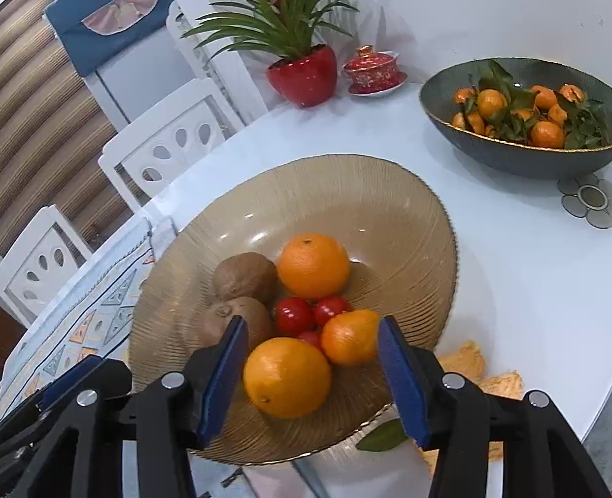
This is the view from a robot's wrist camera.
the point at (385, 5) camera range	41.6 cm
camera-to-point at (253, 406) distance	20.8 cm
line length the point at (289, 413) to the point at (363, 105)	52.2 cm
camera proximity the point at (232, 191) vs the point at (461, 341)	the point at (461, 341)
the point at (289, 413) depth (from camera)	16.9 cm
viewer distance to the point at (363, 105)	51.8 cm
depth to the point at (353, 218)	27.7 cm
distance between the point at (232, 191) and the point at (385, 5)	45.9 cm
